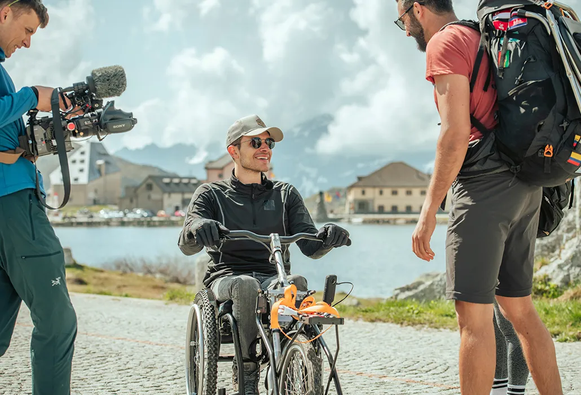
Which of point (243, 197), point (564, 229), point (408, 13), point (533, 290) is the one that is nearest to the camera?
point (408, 13)

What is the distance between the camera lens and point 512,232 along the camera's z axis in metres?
2.98

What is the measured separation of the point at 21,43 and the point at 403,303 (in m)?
6.55

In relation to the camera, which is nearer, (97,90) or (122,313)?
(97,90)

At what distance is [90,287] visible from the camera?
14.5 meters

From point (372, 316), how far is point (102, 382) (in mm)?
3809

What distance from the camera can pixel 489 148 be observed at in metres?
2.82

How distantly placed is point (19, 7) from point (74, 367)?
3171 mm

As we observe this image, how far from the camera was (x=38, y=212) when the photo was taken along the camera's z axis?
299 cm

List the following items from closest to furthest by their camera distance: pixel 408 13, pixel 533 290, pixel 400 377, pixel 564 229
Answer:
pixel 408 13 < pixel 400 377 < pixel 533 290 < pixel 564 229

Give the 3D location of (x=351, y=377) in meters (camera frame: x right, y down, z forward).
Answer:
(0.46, 1.36, 4.74)

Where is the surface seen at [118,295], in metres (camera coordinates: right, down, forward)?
(-3.17, 1.80, 11.56)

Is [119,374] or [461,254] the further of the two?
[119,374]

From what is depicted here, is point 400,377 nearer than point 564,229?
Yes

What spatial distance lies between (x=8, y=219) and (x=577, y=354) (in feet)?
14.7

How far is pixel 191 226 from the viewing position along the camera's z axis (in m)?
3.25

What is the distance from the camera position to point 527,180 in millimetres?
2783

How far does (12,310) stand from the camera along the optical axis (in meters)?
3.11

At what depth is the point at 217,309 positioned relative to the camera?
347 centimetres

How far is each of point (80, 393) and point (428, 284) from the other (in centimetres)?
685

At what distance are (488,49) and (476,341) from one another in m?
1.30

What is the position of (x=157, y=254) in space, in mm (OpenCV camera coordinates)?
(-5352, 2274, 25219)

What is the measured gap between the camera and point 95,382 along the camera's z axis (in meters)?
4.61
